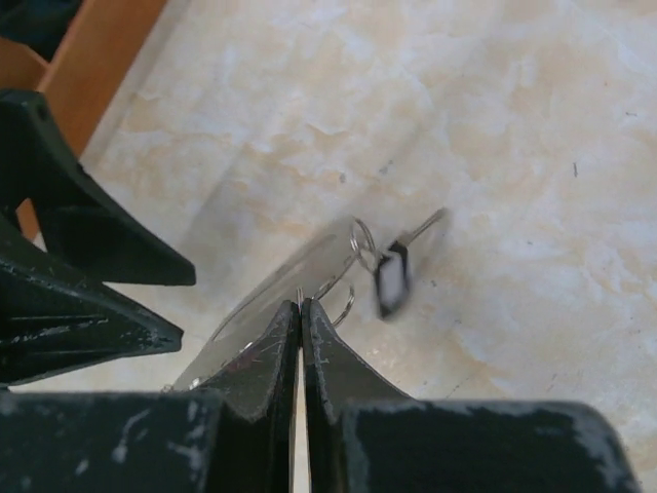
> Estimate how far from the lens point (626, 204) is. Give it in inches. Answer in a sentence.
The depth at point (626, 204) is 8.0 inches.
> Compute the depth of point (350, 146) in camera coordinates. Give it in inches. Answer in a sentence.
From the lens, point (350, 146) is about 10.0 inches away.
> Answer this for the image: point (84, 120) closer to the camera than point (502, 85)? (yes/no)
No.
> Depth reading at point (286, 209) in inches? Answer in a sentence.
In camera coordinates, point (286, 209) has a depth of 10.5 inches.
> Taking depth into account, what's the distance between point (626, 204) and point (502, 85) in inches? Answer in a sentence.
The direct distance between point (626, 204) and point (502, 85) works out to 3.2 inches.
> Is point (152, 124) or point (442, 218) the nearer one? Answer in a sentence.
In the depth comparison of point (152, 124) and point (442, 218), the closer one is point (442, 218).
> Please estimate how far point (286, 209) lies from point (442, 218). Give it in inches. Answer in a sentence.
The vector from point (286, 209) to point (442, 218) has a length of 3.6 inches.
